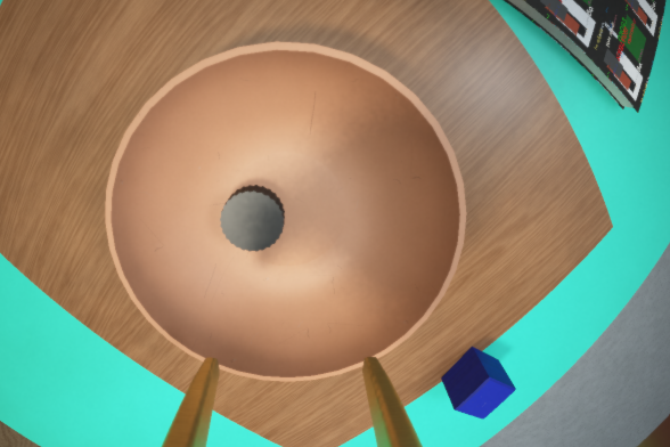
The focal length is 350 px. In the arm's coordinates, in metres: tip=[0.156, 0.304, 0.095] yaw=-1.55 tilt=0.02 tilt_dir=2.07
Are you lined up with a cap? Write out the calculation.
Cap: at (253, 218)
Where the gripper would land: (292, 286)
Offset right in the image ≈ -0.018 m
Offset up in the image ≈ 0.043 m
Image right, in the arm's axes = (cos(yaw), sin(yaw)) = (cos(-1.55), sin(-1.55)) = (0.021, -1.000)
Image up, in the arm's axes = (-sin(yaw), cos(yaw)) = (1.000, 0.021)
Move = offset right * image right + offset up * image up = -0.018 * (0.021, -1.000) + 0.043 * (1.000, 0.021) = (0.043, 0.019) m
New position = tip + move = (0.156, 0.304) + (0.043, 0.019) = (0.199, 0.323) m
Length of the move = sqrt(0.043^2 + 0.019^2) = 0.047 m
Lined up (within 0.02 m)? 0.047 >= 0.02, so no
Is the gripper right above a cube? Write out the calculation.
Cube: at (478, 383)
Where the gripper would land: (292, 286)
Offset right in the image ≈ 0.121 m
Offset up in the image ≈ -0.061 m
Image right, in the arm's axes = (cos(yaw), sin(yaw)) = (cos(-1.55), sin(-1.55)) = (0.021, -1.000)
Image up, in the arm's axes = (-sin(yaw), cos(yaw)) = (1.000, 0.021)
Move = offset right * image right + offset up * image up = 0.121 * (0.021, -1.000) + (-0.061) * (1.000, 0.021) = (-0.058, -0.122) m
New position = tip + move = (0.156, 0.304) + (-0.058, -0.122) = (0.098, 0.182) m
Length of the move = sqrt((-0.058)^2 + (-0.122)^2) = 0.135 m
Lined up (within 0.02 m)? 0.135 >= 0.02, so no
